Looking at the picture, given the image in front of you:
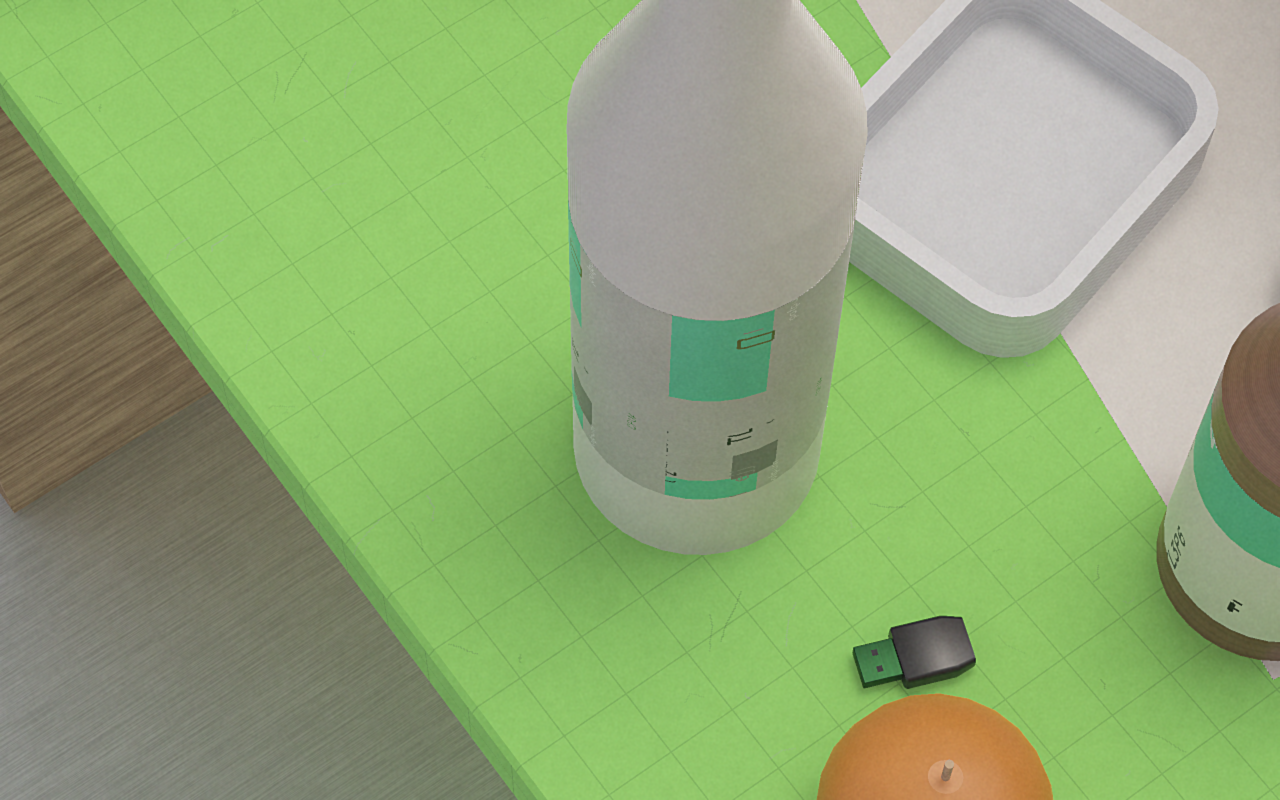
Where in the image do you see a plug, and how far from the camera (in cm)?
(917,653), 88.5 cm

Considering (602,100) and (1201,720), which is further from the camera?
(1201,720)

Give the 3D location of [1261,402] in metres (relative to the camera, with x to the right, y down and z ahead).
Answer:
(0.165, 0.001, 0.798)

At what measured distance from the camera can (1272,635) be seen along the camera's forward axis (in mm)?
876

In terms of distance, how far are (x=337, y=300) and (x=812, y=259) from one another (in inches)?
9.02

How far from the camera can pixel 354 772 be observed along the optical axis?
162.9cm

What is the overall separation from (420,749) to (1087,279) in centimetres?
78.9

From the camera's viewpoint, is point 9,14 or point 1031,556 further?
point 9,14

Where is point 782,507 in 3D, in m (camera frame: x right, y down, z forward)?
(0.043, 0.032, 0.899)

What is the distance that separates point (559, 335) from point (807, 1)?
0.149m

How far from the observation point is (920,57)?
37.71 inches

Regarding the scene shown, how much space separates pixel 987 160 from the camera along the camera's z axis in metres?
0.966

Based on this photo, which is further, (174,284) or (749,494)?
(174,284)

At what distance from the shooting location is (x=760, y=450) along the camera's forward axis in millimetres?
850

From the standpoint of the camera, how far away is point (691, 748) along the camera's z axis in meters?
0.879

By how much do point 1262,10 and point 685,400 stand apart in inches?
11.65

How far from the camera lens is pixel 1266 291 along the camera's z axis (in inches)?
37.38

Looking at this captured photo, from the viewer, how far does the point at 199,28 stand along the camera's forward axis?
0.990 meters
